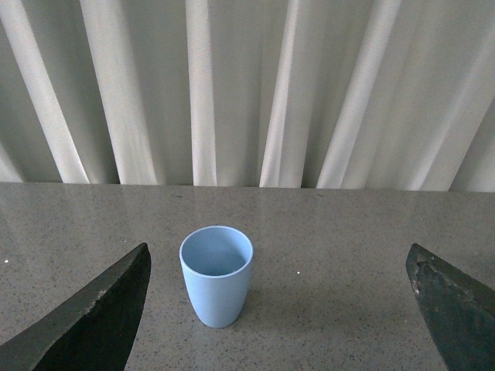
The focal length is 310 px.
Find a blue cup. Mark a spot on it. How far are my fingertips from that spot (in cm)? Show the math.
Where the fingertips would meet: at (274, 255), depth ≈ 10.2 cm
Blue cup: at (215, 254), depth ≈ 37.9 cm
Ahead = object depth − fingertip depth = 37.9 − 10.2 = 27.7 cm
Right of the fingertips ≈ -4.8 cm
Down from the fingertips ≈ 5.8 cm
Total distance = √(ahead² + right² + down²) = √(27.7² + (-4.8)² + 5.8²) = 28.7 cm
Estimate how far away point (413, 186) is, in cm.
65.5
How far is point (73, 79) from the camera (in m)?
0.52
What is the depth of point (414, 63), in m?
0.52
